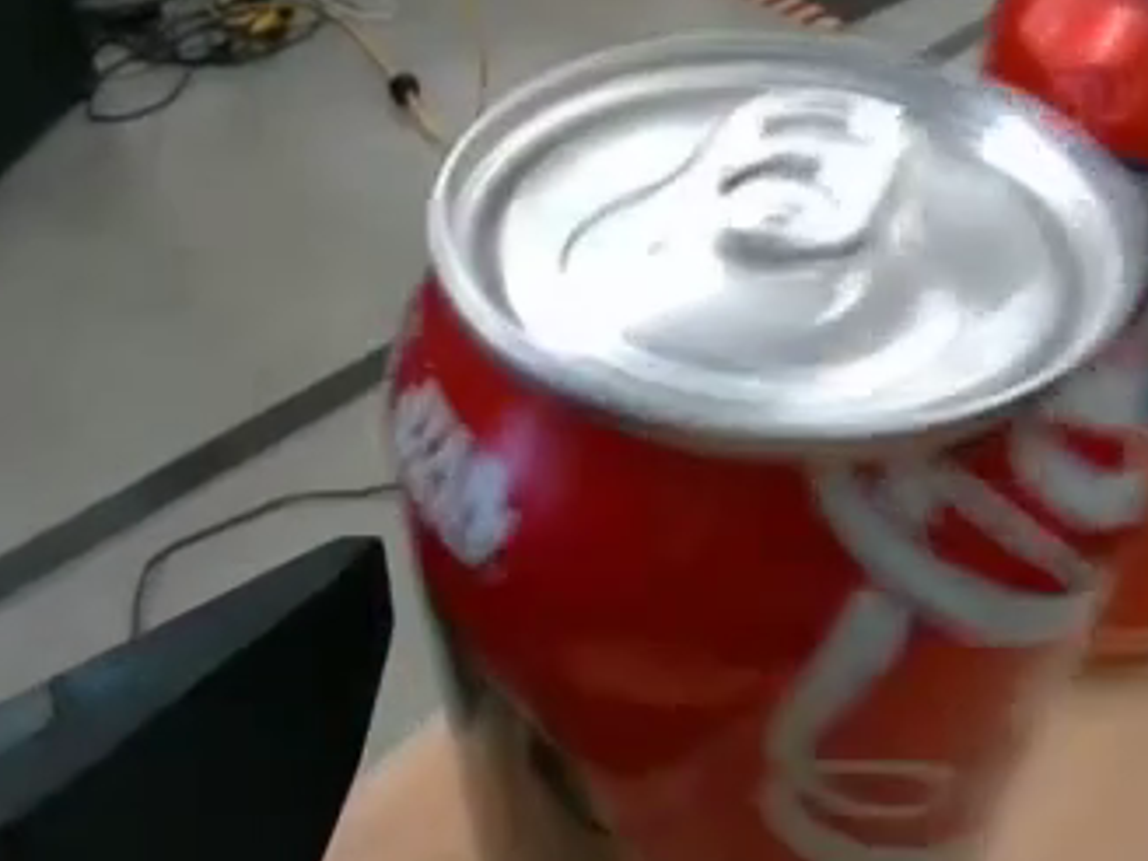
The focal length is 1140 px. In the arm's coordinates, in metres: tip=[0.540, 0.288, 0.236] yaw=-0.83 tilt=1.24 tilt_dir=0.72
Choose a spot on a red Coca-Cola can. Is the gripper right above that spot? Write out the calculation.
Red Coca-Cola can: at (768, 418)
Going straight down, the gripper lands at: (818, 591)
Gap right in the image ~ -0.008 m
Gap up in the image ~ -0.021 m (measured parallel to the ground, though from here the point appears above the landing spot)
Image right, in the arm's axes = (cos(yaw), sin(yaw)) = (cos(-0.83), sin(-0.83)) = (0.675, -0.738)
Image up, in the arm's axes = (-sin(yaw), cos(yaw)) = (0.738, 0.675)
Move = gap right * image right + gap up * image up = -0.008 * (0.675, -0.738) + (-0.021) * (0.738, 0.675) = (-0.021, -0.008) m
Goal = tip + move = (0.540, 0.288) + (-0.021, -0.008) = (0.519, 0.280) m
Length of the move = sqrt((-0.021)**2 + (-0.008)**2) = 0.022 m
Lined up (within 0.02 m)? 0.022 >= 0.02, so no
